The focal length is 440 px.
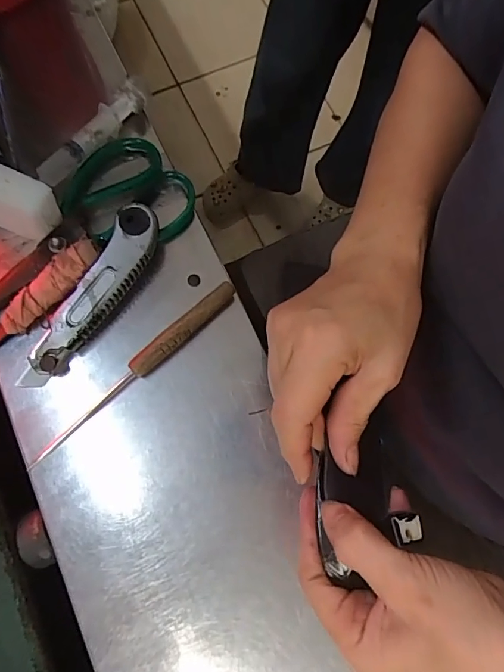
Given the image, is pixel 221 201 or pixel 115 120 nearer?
pixel 115 120

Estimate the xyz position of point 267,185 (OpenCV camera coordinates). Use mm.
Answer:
(40, -398, 1164)

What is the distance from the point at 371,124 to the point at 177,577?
1004 millimetres

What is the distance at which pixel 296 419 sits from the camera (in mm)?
218

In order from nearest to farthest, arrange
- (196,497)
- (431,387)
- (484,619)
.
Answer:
(484,619) < (431,387) < (196,497)

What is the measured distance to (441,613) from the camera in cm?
19.3

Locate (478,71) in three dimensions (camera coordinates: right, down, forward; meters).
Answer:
(0.141, -0.165, 0.274)

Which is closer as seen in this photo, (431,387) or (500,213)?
(500,213)

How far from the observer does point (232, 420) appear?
333mm

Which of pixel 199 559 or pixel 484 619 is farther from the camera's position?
pixel 199 559

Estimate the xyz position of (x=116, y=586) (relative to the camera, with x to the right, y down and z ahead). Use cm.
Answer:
(-9.3, 17.1, 30.1)

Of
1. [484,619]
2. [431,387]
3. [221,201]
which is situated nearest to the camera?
[484,619]

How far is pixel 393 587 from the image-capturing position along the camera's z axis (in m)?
0.203

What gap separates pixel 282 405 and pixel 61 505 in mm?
197

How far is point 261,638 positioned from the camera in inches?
11.58

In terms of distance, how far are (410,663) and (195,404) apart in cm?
20.2

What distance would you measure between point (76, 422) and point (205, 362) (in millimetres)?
107

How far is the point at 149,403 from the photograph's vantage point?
0.334 m

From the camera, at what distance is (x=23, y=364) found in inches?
13.48

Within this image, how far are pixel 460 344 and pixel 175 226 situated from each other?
0.243m

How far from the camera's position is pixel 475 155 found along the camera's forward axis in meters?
0.219

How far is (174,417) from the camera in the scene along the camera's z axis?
1.087ft

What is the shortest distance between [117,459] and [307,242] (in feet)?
0.924
